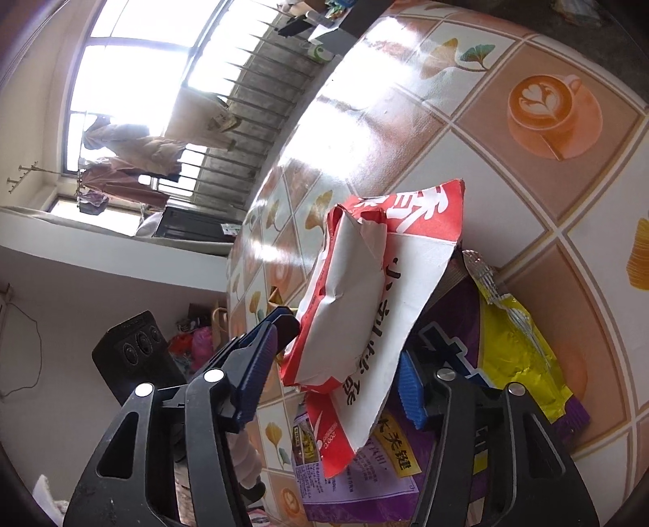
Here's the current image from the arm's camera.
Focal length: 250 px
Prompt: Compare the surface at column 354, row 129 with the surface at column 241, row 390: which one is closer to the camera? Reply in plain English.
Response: The surface at column 241, row 390 is closer.

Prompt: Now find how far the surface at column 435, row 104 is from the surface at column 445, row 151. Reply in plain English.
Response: Just about 0.053 m.

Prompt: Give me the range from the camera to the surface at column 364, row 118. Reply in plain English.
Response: Looks like 0.249 m.

